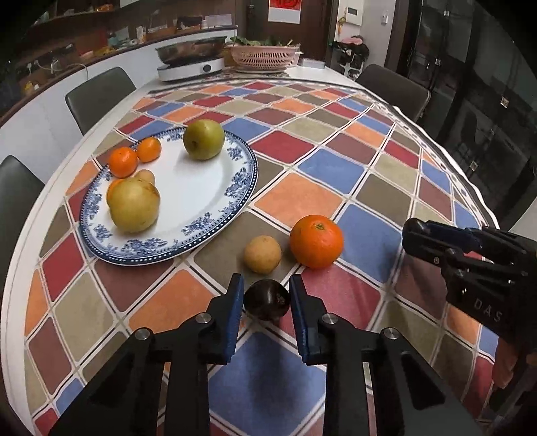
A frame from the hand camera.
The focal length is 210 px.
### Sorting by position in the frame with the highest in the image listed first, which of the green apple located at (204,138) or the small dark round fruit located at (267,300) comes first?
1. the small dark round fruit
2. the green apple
2. the green apple

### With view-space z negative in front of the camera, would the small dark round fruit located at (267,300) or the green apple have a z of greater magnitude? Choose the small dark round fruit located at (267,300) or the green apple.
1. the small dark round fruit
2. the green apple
2. the green apple

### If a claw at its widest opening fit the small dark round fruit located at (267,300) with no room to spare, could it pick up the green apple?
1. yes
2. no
2. no

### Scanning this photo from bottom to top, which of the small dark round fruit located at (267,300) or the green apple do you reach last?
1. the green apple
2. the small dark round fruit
1. the green apple

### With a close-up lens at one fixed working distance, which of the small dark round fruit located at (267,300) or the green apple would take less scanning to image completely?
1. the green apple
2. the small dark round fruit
2. the small dark round fruit

